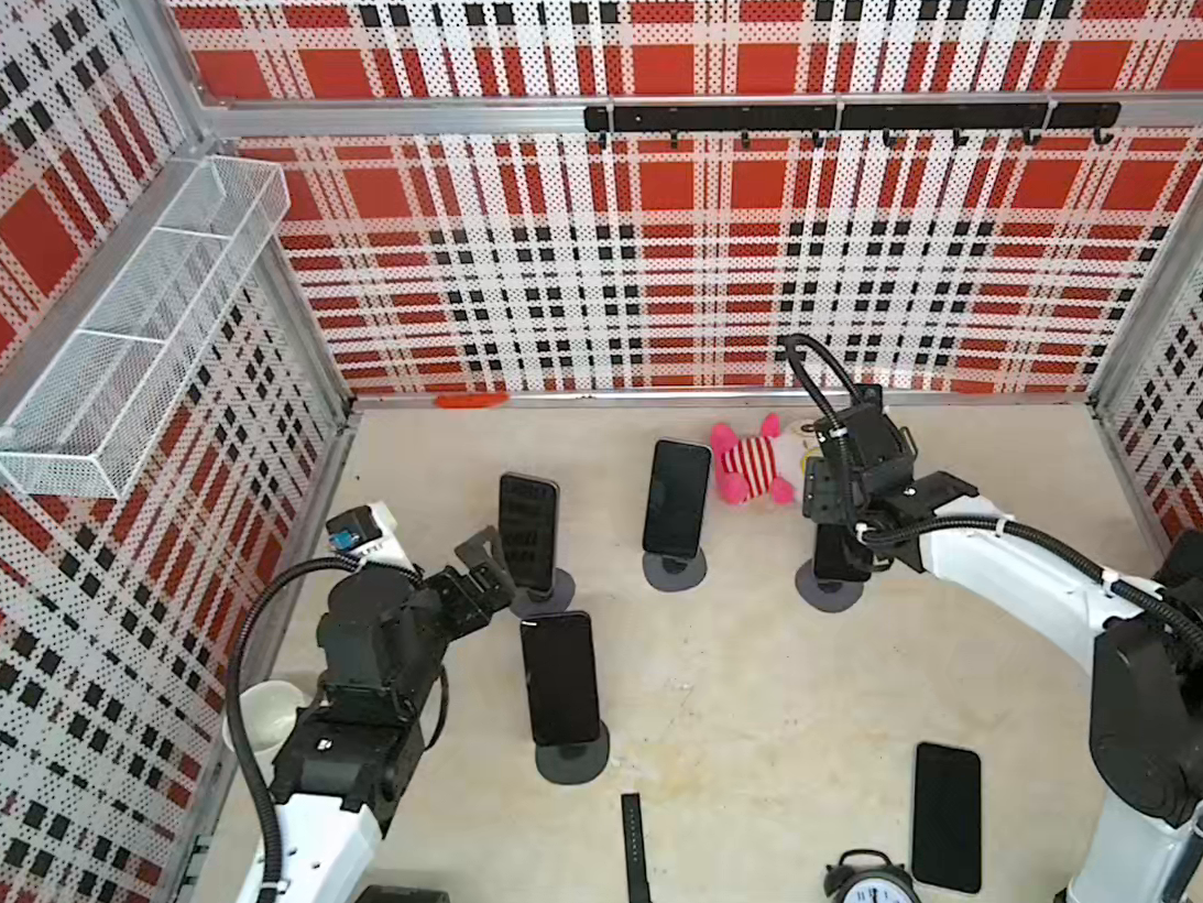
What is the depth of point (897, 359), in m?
1.26
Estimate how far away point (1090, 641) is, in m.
0.52
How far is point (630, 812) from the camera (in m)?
0.85
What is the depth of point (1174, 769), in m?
0.48
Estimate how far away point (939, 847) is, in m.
0.82
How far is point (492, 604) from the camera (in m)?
0.71
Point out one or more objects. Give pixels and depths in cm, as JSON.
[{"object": "black phone", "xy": [946, 851], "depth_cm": 81.4}, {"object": "grey phone stand", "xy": [558, 761], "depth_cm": 88.3}, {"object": "grey phone stand", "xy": [559, 600], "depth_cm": 101.3}, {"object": "black phone", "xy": [529, 506], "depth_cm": 92.4}, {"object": "black phone", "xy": [679, 479], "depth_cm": 94.6}, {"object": "grey phone stand", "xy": [664, 572], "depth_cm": 103.8}]
